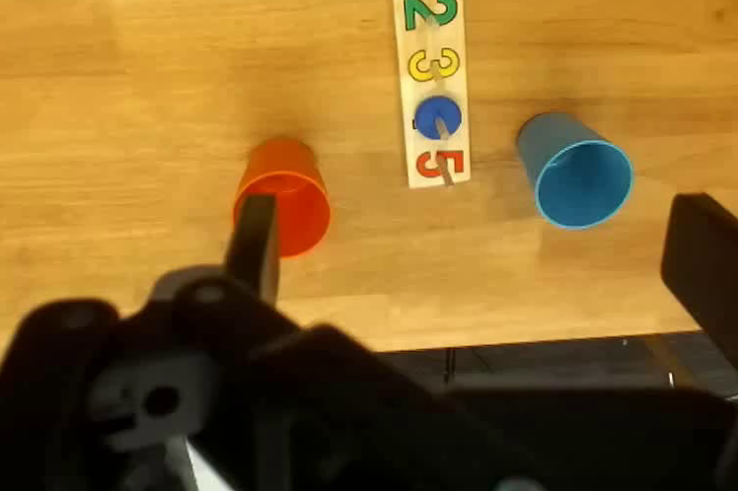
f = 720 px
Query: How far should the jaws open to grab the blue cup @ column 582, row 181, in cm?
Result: Around 9.8 centimeters, I'd say.
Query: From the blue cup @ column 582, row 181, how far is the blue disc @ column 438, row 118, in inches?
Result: About 5.2 inches, straight-line.
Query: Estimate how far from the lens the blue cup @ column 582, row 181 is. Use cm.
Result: Somewhere near 60.9 centimeters.
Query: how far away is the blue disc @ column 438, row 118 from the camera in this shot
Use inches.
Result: Looks like 23.8 inches.
